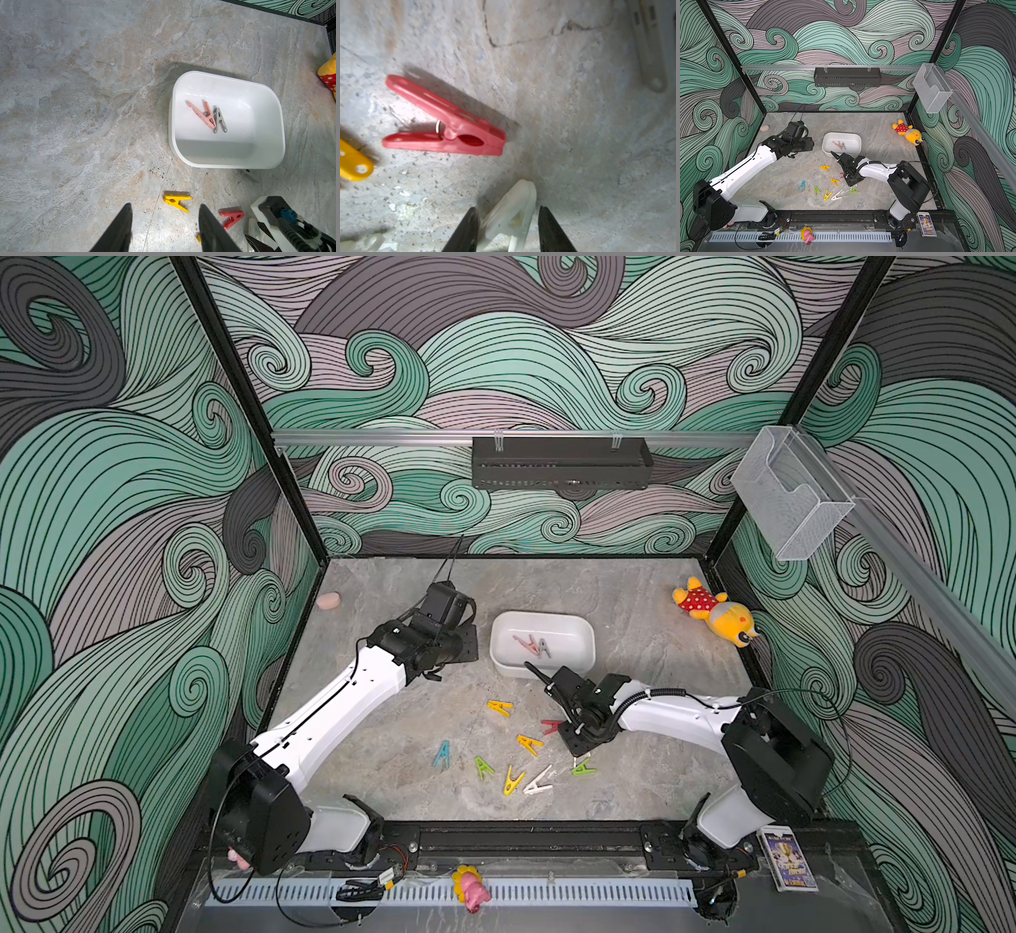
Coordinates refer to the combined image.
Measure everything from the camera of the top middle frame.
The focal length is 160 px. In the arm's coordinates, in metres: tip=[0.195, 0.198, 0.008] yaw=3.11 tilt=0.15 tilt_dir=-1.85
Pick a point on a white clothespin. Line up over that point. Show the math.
White clothespin: pixel (512, 216)
Spot straight below the gripper: (505, 217)
Gap right in the image ≈ 0.004 m
Gap up in the image ≈ 0.003 m
Image right, in the arm's axes = (cos(yaw), sin(yaw)) = (cos(3.11), sin(3.11)) = (-1.000, 0.032)
Image up, in the arm's axes = (-sin(yaw), cos(yaw)) = (-0.032, -1.000)
Move = gap right * image right + gap up * image up = 0.004 * (-1.000, 0.032) + 0.003 * (-0.032, -1.000) = (-0.004, -0.003) m
Target = tip + move = (0.195, 0.198) + (-0.004, -0.003) = (0.191, 0.195) m
Distance to move = sqrt((-0.004)^2 + (-0.003)^2) = 0.005 m
Lined up already (within 0.02 m)? 0.005 < 0.02, so yes
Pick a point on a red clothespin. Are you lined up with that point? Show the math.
Red clothespin: pixel (450, 130)
Spot straight below the gripper: (505, 217)
Gap right in the image ≈ -0.024 m
Gap up in the image ≈ 0.054 m
Image right, in the arm's axes = (cos(yaw), sin(yaw)) = (cos(3.11), sin(3.11)) = (-1.000, 0.032)
Image up, in the arm's axes = (-sin(yaw), cos(yaw)) = (-0.032, -1.000)
Move = gap right * image right + gap up * image up = -0.024 * (-1.000, 0.032) + 0.054 * (-0.032, -1.000) = (0.022, -0.055) m
Target = tip + move = (0.195, 0.198) + (0.022, -0.055) = (0.217, 0.143) m
Distance to move = sqrt(0.022^2 + (-0.055)^2) = 0.059 m
Lined up (within 0.02 m)? 0.059 >= 0.02, so no
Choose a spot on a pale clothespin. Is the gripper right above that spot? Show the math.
Pale clothespin: pixel (650, 34)
Spot straight below the gripper: (505, 217)
Gap right in the image ≈ 0.063 m
Gap up in the image ≈ 0.092 m
Image right, in the arm's axes = (cos(yaw), sin(yaw)) = (cos(3.11), sin(3.11)) = (-1.000, 0.032)
Image up, in the arm's axes = (-sin(yaw), cos(yaw)) = (-0.032, -1.000)
Move = gap right * image right + gap up * image up = 0.063 * (-1.000, 0.032) + 0.092 * (-0.032, -1.000) = (-0.066, -0.090) m
Target = tip + move = (0.195, 0.198) + (-0.066, -0.090) = (0.129, 0.108) m
Distance to move = sqrt((-0.066)^2 + (-0.090)^2) = 0.112 m
Lined up (within 0.02 m)? 0.112 >= 0.02, so no
